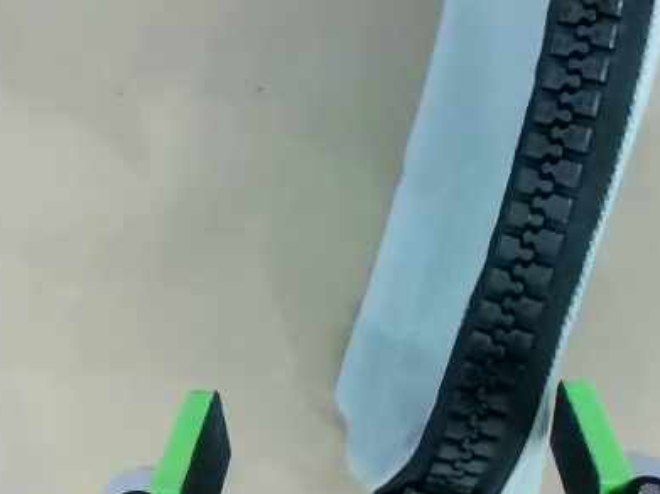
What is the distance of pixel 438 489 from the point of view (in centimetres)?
15.8

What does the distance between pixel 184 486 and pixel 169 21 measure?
0.595 feet

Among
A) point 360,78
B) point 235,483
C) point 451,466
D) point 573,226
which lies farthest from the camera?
point 235,483

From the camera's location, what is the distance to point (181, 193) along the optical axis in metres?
0.245

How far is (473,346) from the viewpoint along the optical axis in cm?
14.0

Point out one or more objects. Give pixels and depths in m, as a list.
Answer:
- pouch (532, 182): 0.129 m

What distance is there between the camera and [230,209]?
242 millimetres

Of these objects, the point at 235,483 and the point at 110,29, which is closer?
the point at 110,29

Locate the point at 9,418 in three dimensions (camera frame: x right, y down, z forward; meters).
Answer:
(-0.176, 0.094, 0.296)

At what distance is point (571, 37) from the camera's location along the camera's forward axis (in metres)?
0.124

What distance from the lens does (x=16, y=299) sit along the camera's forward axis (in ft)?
0.903

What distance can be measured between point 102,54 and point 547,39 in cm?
18.6

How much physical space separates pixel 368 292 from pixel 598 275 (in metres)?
0.089

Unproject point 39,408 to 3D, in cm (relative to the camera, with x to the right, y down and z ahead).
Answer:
(-15.2, 8.4, 28.8)

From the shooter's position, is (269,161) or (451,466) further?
(269,161)

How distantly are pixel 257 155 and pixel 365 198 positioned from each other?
0.148 feet

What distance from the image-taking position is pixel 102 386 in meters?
0.276

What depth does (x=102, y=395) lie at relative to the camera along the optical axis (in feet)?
0.908
